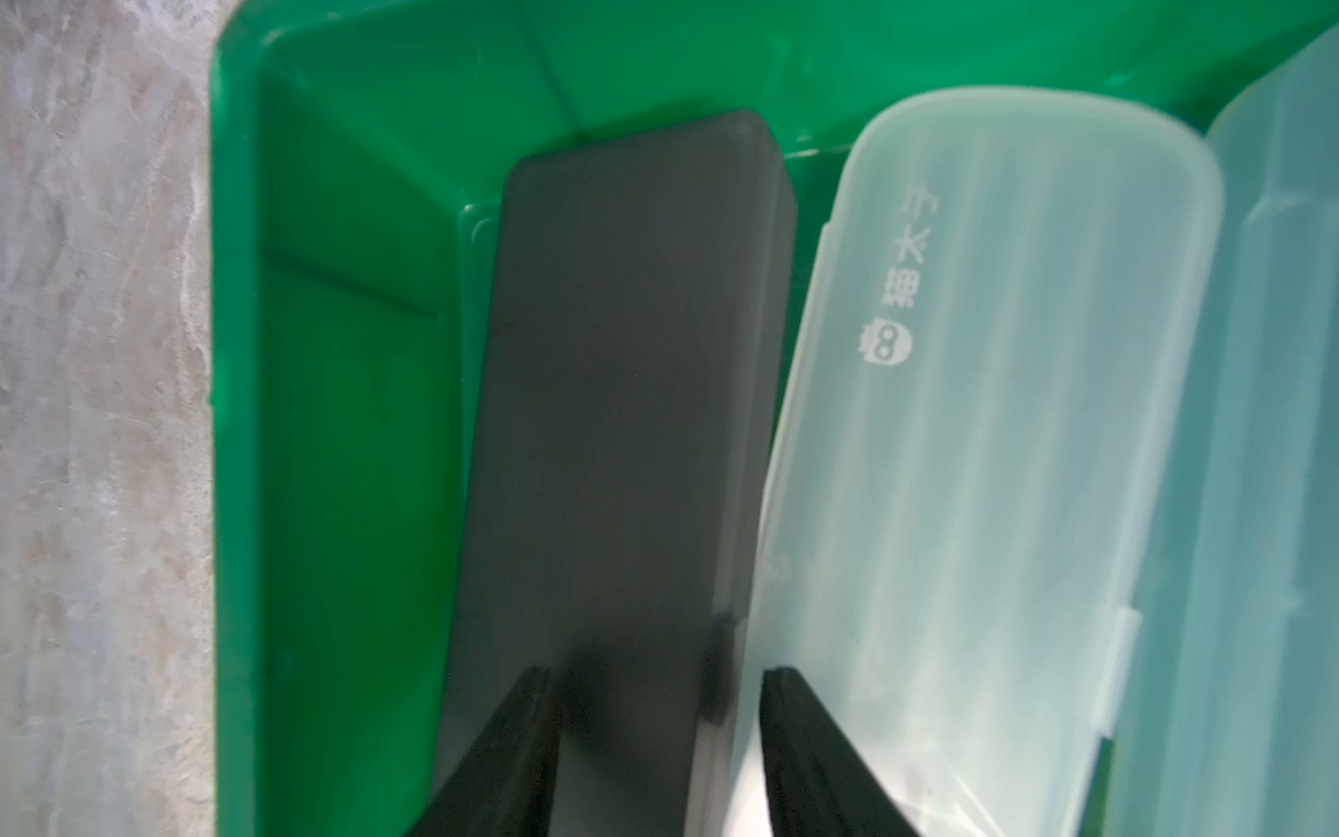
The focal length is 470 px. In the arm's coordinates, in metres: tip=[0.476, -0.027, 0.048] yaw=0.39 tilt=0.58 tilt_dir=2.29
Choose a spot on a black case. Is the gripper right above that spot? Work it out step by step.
Black case: at (648, 224)
Going straight down, the gripper lands at: (663, 686)
Gap right in the image ≈ -0.002 m
Gap up in the image ≈ 0.092 m
Image right, in the arm's axes = (cos(yaw), sin(yaw)) = (cos(0.39), sin(0.39)) = (0.925, 0.380)
Image up, in the arm's axes = (-sin(yaw), cos(yaw)) = (-0.380, 0.925)
Move = gap right × image right + gap up × image up = -0.002 × (0.925, 0.380) + 0.092 × (-0.380, 0.925) = (-0.037, 0.084) m
New position = tip + move = (0.476, -0.027) + (-0.037, 0.084) = (0.439, 0.057) m
Length of the move = √((-0.037)² + 0.084²) = 0.092 m
Lined up (within 0.02 m)? 0.092 ≥ 0.02, so no
